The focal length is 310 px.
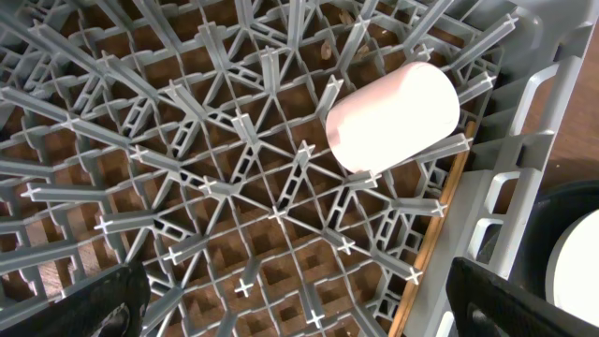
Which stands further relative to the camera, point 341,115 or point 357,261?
point 357,261

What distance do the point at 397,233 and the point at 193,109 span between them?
222 millimetres

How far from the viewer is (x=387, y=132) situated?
217 mm

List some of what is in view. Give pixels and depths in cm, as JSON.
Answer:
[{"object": "pink cup", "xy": [392, 115], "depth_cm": 20.9}]

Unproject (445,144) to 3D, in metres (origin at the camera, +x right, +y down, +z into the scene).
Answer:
(0.120, -0.020, 0.250)

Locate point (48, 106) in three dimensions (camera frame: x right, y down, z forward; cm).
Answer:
(-23.7, -5.9, 28.3)

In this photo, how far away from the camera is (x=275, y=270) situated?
0.966 feet

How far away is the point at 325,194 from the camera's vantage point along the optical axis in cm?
29.1

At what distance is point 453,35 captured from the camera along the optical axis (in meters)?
0.32

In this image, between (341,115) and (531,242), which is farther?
(531,242)

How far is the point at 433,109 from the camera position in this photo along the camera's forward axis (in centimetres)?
20.8

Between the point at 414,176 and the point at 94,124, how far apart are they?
320 millimetres

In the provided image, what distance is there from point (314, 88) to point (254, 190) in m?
0.12

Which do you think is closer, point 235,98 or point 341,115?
point 341,115

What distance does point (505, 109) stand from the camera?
283mm

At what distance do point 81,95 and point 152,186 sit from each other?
0.363 ft

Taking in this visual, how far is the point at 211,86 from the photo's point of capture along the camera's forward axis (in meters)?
0.30

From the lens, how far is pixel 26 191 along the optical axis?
0.950 feet
